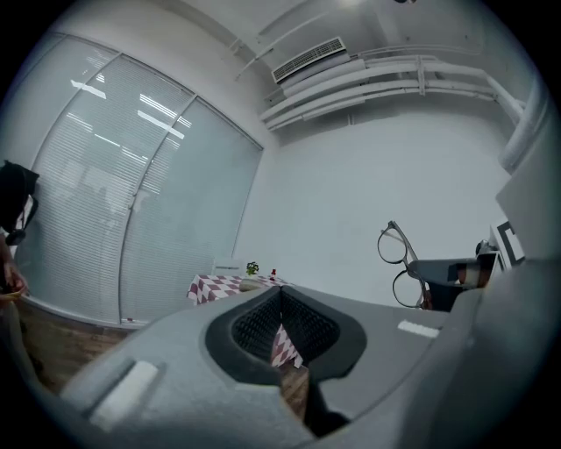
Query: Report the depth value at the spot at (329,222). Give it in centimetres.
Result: The depth is 117.2 centimetres.
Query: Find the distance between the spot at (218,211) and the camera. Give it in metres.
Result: Somewhere near 1.326 metres.
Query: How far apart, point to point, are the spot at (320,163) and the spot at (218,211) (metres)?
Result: Approximately 1.262 metres.
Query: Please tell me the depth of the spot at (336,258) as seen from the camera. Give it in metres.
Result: About 1.041 metres.
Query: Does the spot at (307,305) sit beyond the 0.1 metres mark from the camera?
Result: No.
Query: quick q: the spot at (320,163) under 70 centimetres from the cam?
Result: No.
